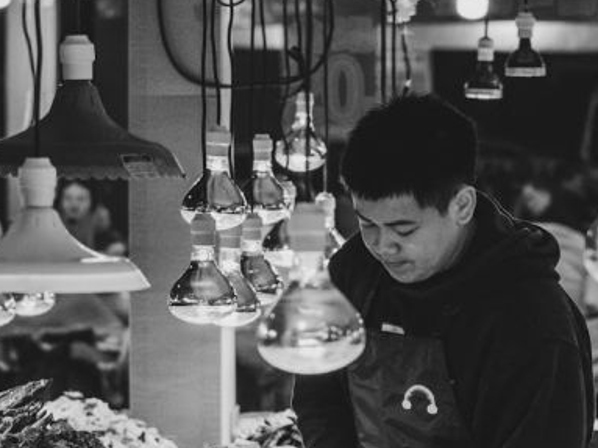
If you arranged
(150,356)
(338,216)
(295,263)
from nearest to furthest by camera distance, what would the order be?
(295,263) < (150,356) < (338,216)

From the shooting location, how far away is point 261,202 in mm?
4145

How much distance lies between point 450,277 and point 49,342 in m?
5.82

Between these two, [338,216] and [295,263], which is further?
[338,216]

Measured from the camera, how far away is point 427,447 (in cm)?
352

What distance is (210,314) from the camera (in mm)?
3496

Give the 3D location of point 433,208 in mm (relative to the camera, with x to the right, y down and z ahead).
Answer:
(285, -33, 3220)

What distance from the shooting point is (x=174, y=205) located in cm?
610

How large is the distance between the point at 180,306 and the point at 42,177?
848mm

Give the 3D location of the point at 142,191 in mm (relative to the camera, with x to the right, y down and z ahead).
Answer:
(-627, -132, 6102)

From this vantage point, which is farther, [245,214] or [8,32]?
[8,32]

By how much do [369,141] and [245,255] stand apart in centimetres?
108

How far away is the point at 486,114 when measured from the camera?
887 centimetres

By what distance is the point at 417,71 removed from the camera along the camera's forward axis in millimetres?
8672

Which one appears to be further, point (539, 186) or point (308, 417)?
point (539, 186)

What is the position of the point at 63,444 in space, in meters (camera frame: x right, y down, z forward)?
(-0.67, 0.62, 4.31)

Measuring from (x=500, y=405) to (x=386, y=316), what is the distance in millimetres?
394

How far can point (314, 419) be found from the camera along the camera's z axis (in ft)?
12.4

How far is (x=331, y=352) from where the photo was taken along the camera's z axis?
226 cm

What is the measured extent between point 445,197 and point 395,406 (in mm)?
592

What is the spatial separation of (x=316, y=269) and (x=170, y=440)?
145 inches

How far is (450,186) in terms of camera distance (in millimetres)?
3227

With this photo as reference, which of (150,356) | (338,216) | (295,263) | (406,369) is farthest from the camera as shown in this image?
(338,216)
